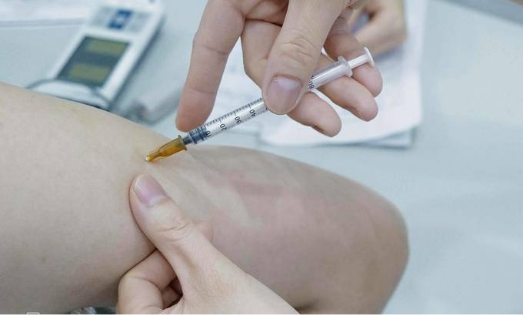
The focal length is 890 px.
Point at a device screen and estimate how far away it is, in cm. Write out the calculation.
Position in the image: (93, 61)
Opposite edges: (62, 79), (125, 42)
Apparent size = sqrt((125 - 62)**2 + (79 - 42)**2) = 73 px
True size ~ 4.3 cm
Depth = focal length * true size / apparent size = 890 * 4.3 / 73 = 52.4 cm
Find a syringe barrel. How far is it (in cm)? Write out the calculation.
Position in the image: (227, 121)
Opposite edges: (189, 139), (264, 104)
Apparent size = sqrt((264 - 189)**2 + (139 - 104)**2) = 83 px
True size ~ 3.3 cm
Depth = focal length * true size / apparent size = 890 * 3.3 / 83 = 35.4 cm
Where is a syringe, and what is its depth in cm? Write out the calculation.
Position in the image: (254, 109)
Opposite edges: (145, 159), (370, 55)
Apparent size = sqrt((370 - 145)**2 + (159 - 55)**2) = 248 px
True size ~ 9.7 cm
Depth = focal length * true size / apparent size = 890 * 9.7 / 248 = 34.8 cm
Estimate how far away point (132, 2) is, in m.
0.57
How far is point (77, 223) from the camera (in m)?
0.29
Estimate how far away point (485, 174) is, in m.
0.46
